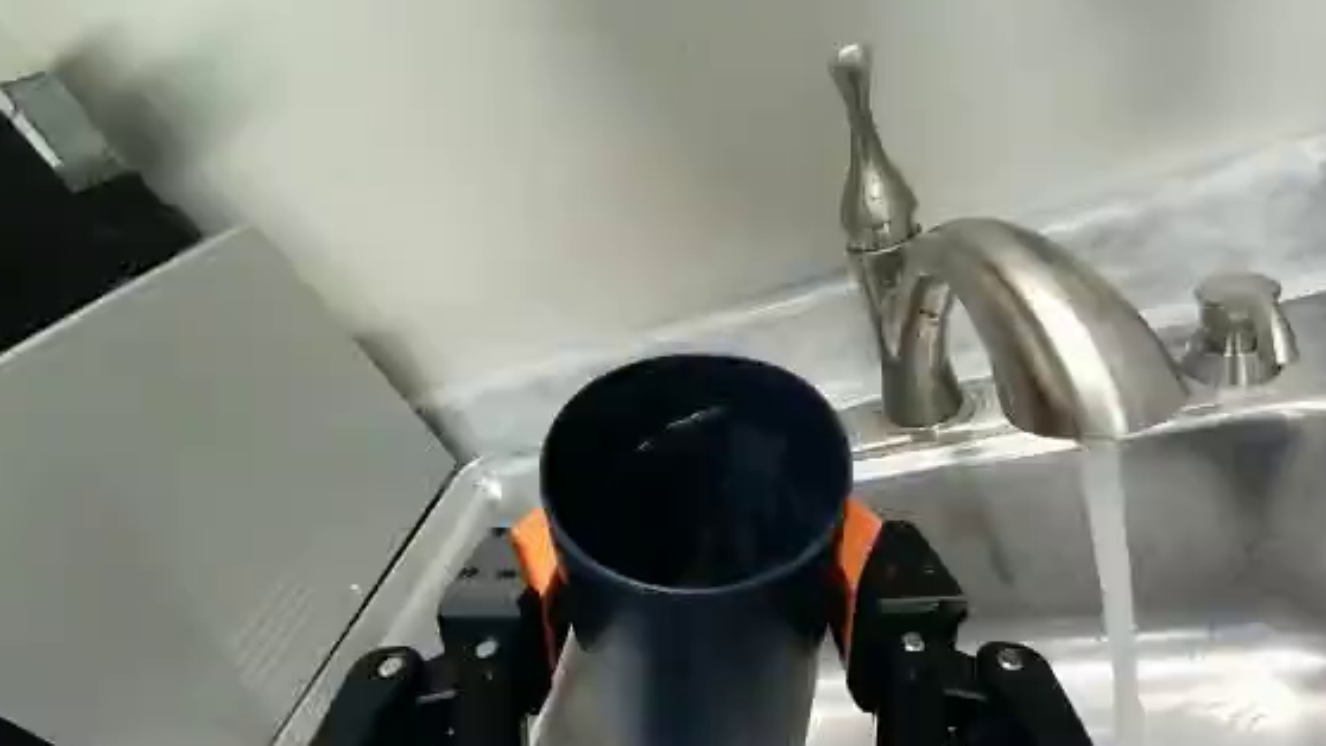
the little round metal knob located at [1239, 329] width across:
0.061 m
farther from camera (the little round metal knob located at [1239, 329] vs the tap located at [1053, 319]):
the little round metal knob
